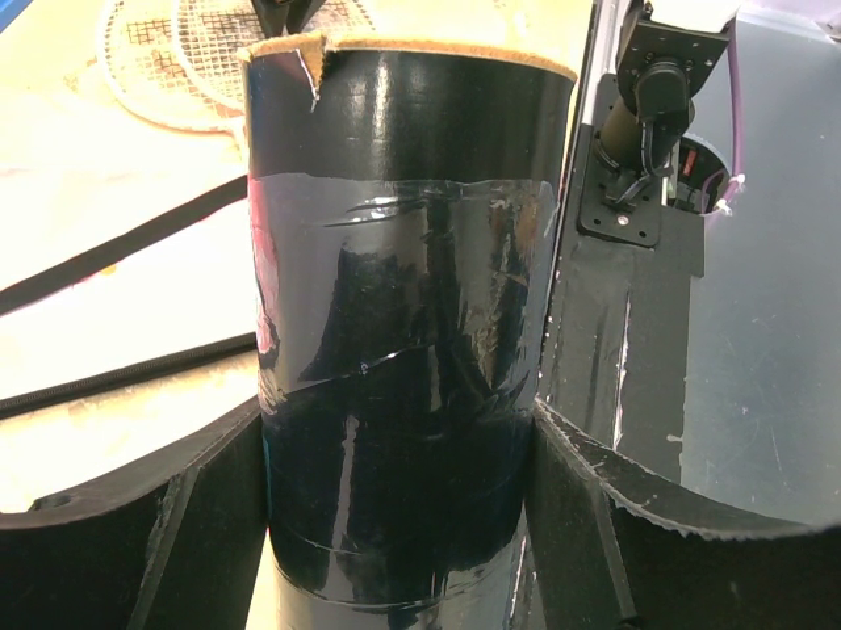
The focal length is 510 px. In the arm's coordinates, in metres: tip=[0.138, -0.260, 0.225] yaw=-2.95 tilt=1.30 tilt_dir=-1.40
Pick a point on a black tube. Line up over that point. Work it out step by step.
Black tube: at (408, 171)
Going straight down, the gripper lands at: (400, 403)
Error right in the picture ~ -0.001 m
Error up in the picture ~ 0.014 m
Picture right, in the arm's axes = (cos(yaw), sin(yaw)) = (cos(-2.95), sin(-2.95)) = (-0.982, -0.190)
Picture up, in the arm's axes = (-sin(yaw), cos(yaw)) = (0.190, -0.982)
Move = error right * picture right + error up * picture up = -0.001 * (-0.982, -0.190) + 0.014 * (0.190, -0.982) = (0.004, -0.014) m
New position = tip + move = (0.138, -0.260) + (0.004, -0.014) = (0.142, -0.274) m
Length of the move = sqrt(0.004**2 + (-0.014)**2) = 0.015 m
Lined up to begin with (within 0.02 m)? 0.015 < 0.02, so yes
